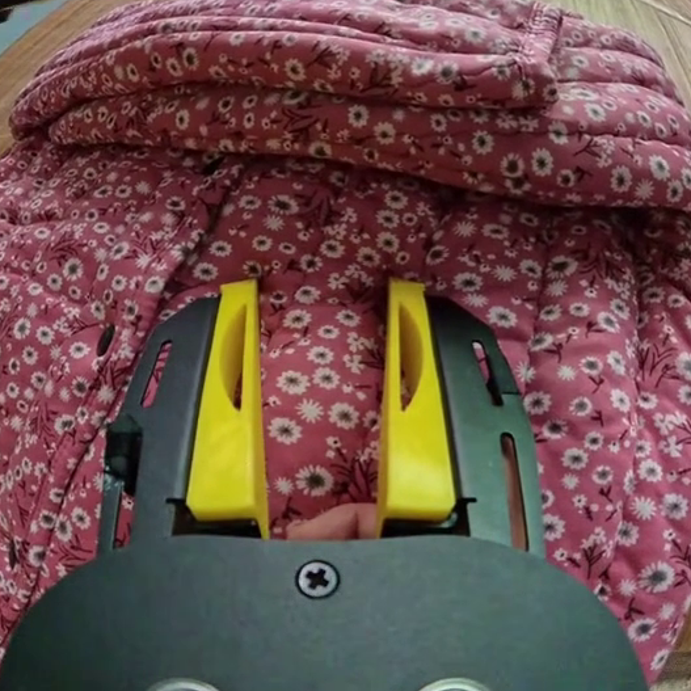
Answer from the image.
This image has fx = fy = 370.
1. Which sits closer to the camera, the surface at (220, 81) or the surface at (512, 110), in this frame? Reply in plain English.
Pretty sure it's the surface at (512, 110).
2. Would you say the surface at (559, 411) is behind the surface at (317, 236), depth-wise, from the camera's view? True or false?
false
3. At what distance from the camera does the surface at (298, 0) appear? [inches] Round it. Reply in plain English.
6 inches from the camera.
4. Work out how far the surface at (453, 245) is from the camera's viewpoint. [inches] Round it. Reply in plain English.
Depth: 6 inches.
5. The surface at (550, 269): more than 11 inches from the lens or not? True or false?
false
6. How far off is the surface at (453, 245) from the surface at (220, 81)? [inches] Round it. Reply in plain English.
Around 6 inches.
